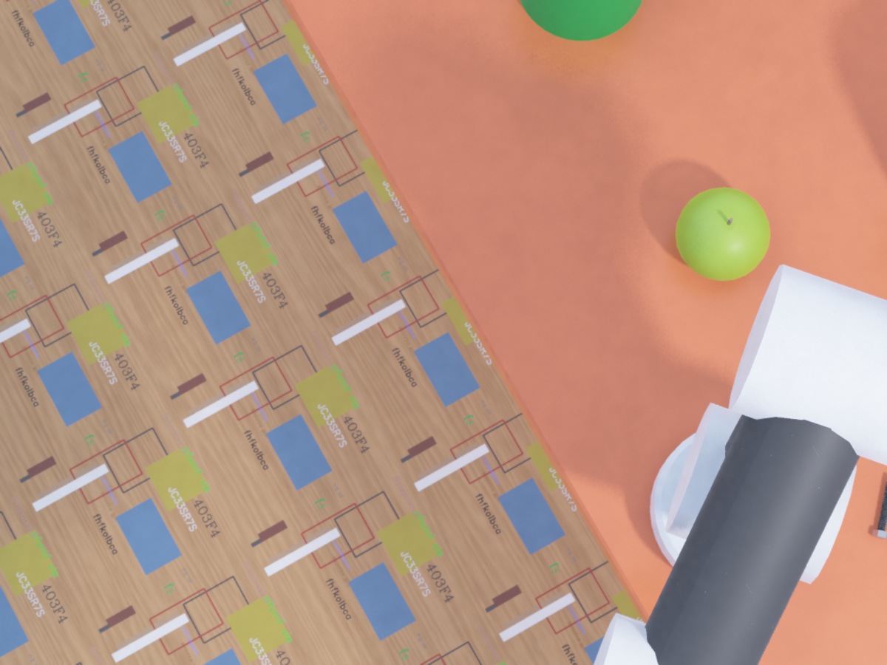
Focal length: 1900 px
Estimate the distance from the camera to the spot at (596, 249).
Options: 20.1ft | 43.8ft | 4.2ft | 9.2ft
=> 4.2ft
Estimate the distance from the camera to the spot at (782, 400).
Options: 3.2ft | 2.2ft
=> 3.2ft
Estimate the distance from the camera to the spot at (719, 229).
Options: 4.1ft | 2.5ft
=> 4.1ft
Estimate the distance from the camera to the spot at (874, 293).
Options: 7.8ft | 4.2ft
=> 4.2ft
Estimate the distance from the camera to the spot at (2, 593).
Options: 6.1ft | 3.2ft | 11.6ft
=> 6.1ft
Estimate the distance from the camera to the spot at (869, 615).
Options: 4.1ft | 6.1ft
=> 4.1ft
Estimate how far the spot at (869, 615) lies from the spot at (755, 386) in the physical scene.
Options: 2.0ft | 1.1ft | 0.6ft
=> 1.1ft
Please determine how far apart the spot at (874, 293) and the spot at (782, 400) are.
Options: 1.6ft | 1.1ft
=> 1.1ft
